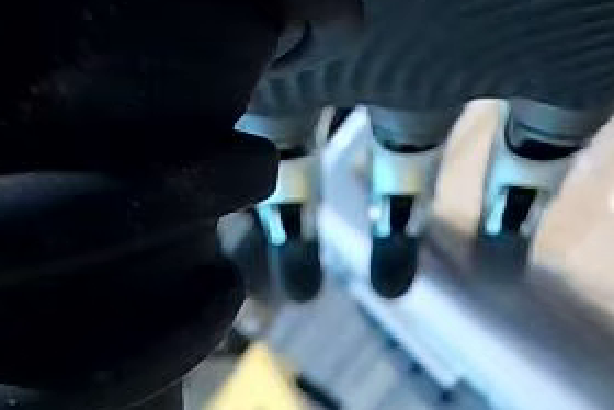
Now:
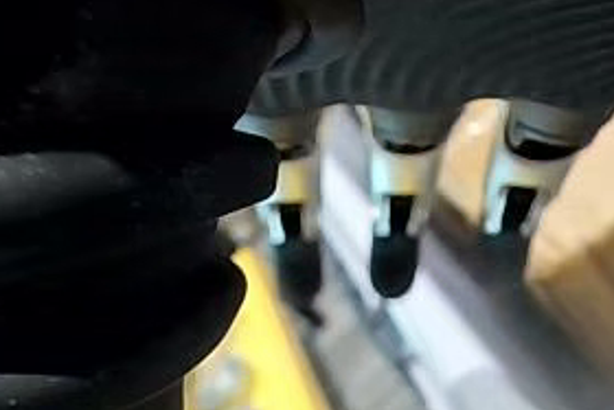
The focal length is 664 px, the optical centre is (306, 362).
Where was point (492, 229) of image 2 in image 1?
on the gripper
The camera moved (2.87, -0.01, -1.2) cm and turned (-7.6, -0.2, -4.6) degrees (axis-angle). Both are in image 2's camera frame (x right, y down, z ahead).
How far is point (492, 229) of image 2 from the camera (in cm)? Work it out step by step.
Match in image 1: it moves with the camera, so can't triangulate
Depth by eye: about 14.0 cm
